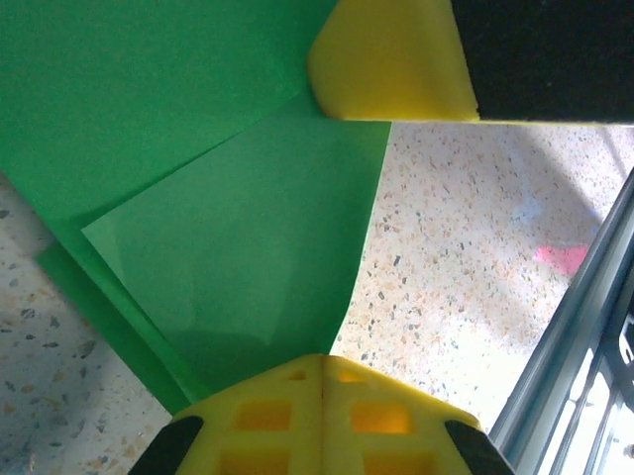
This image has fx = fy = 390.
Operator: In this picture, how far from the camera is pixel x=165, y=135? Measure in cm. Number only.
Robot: 10.1
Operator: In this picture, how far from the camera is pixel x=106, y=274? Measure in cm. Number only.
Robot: 9.4
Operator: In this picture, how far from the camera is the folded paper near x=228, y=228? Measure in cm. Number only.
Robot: 10.6
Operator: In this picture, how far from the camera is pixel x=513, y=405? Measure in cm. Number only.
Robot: 19.8
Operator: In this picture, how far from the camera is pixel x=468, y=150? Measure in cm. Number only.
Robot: 21.2
